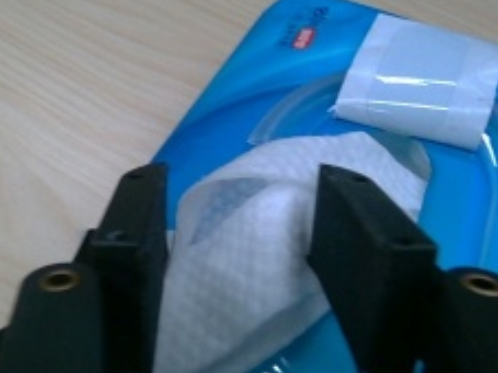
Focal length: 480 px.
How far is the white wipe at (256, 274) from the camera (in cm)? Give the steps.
True size ≈ 3.5 cm
Edges: (190, 189), (301, 331)
Apparent size = √((301 - 190)² + (331 - 189)²) = 180 px
Distance = focal length · true size / apparent size = 480 · 3.5 / 180 = 9.3 cm
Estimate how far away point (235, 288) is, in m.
0.09
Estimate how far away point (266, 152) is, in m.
0.11
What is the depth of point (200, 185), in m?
0.10
